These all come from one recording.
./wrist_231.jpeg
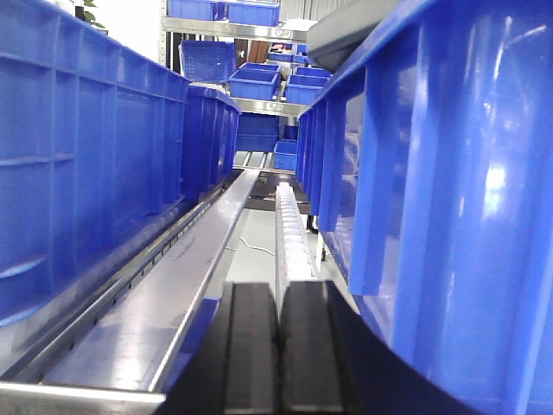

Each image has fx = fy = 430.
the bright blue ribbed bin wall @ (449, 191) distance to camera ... 16 cm.
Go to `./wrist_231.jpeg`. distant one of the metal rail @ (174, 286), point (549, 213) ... The metal rail @ (174, 286).
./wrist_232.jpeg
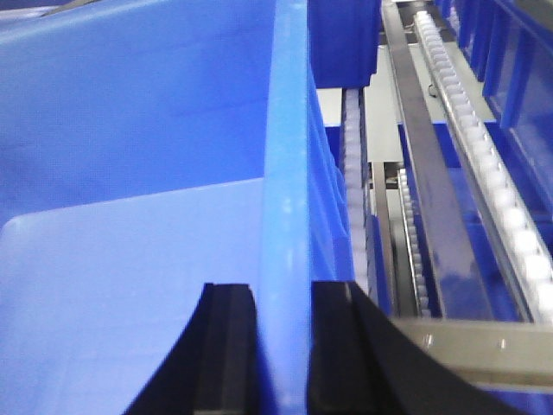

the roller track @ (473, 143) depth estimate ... 55 cm.
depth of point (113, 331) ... 30 cm.
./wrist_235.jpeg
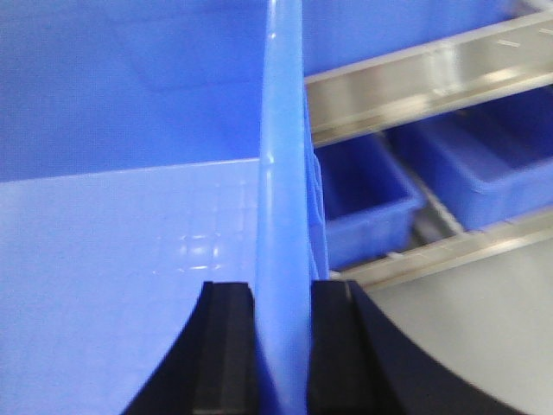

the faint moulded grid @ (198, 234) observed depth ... 31 cm.
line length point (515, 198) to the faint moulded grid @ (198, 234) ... 83 cm.
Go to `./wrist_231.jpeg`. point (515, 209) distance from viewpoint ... 14 cm.
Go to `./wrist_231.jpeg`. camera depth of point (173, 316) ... 25 cm.
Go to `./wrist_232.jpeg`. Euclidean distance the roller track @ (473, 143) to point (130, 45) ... 45 cm.
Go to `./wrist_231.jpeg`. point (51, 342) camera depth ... 25 cm.
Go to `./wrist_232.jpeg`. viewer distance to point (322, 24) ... 56 cm.
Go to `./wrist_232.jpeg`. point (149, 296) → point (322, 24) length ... 42 cm.
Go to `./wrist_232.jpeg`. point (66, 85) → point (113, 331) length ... 17 cm.
